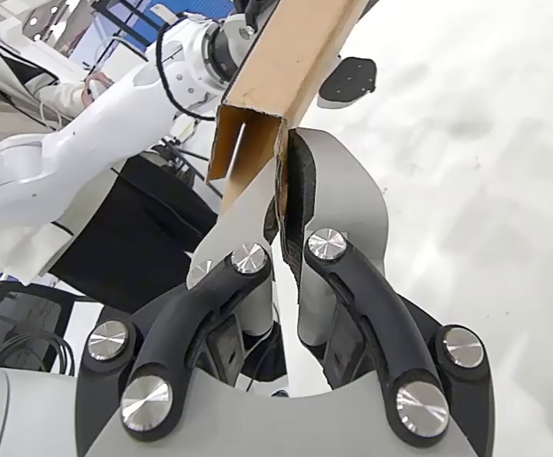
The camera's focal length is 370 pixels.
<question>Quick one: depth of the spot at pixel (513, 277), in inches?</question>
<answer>9.4 inches</answer>
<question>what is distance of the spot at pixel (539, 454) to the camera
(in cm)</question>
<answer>19.8 centimetres</answer>
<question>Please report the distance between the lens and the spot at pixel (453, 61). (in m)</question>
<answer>0.356 metres</answer>
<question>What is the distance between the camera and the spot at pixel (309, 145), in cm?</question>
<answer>11.3 centimetres</answer>
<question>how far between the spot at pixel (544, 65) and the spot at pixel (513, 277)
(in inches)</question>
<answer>7.1 inches</answer>
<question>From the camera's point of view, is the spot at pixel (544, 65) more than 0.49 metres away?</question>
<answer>no</answer>
